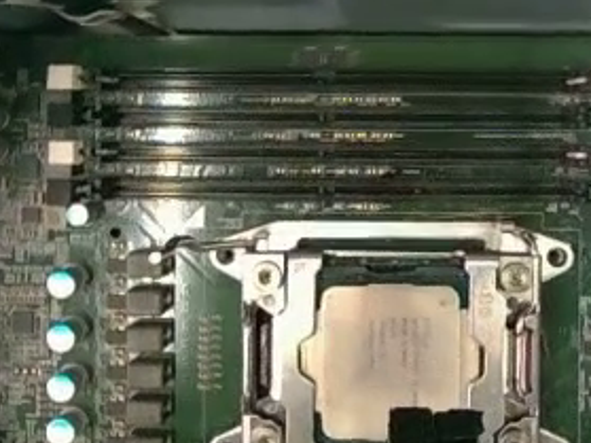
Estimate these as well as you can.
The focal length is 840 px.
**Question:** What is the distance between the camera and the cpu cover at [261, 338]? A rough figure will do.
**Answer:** Close to 24 centimetres.

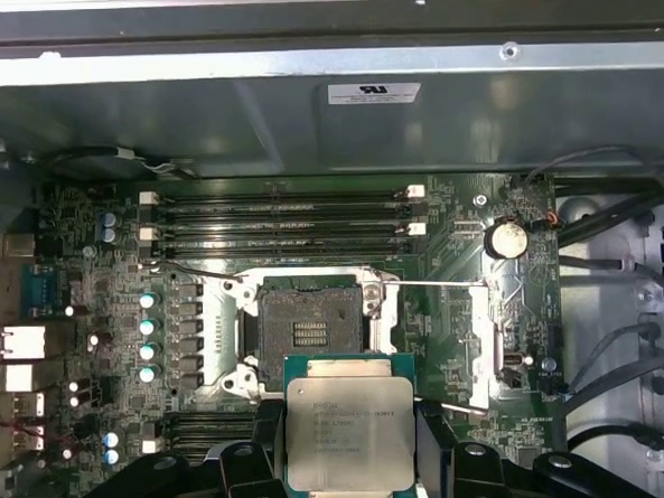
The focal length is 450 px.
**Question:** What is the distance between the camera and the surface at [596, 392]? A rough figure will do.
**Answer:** Close to 21 centimetres.

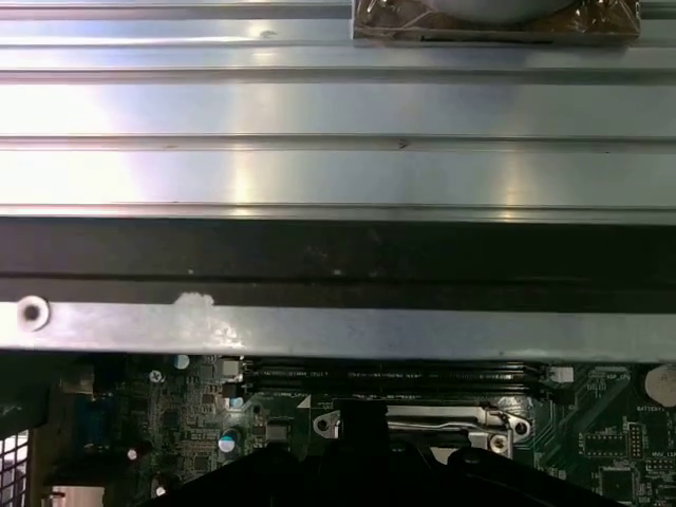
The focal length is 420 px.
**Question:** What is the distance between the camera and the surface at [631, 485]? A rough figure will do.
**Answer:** Close to 20 centimetres.

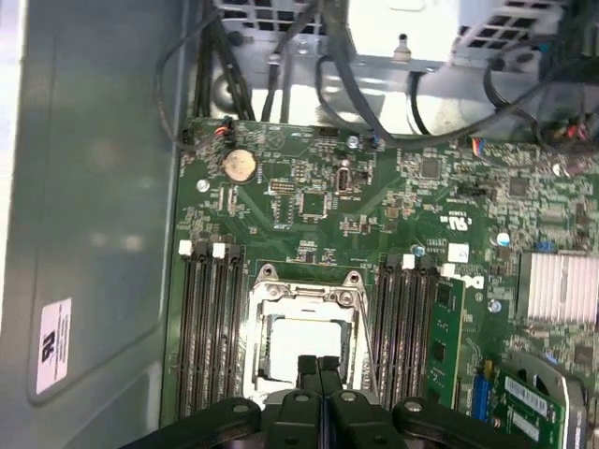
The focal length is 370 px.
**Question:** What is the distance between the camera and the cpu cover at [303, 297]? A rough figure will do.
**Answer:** Close to 23 centimetres.

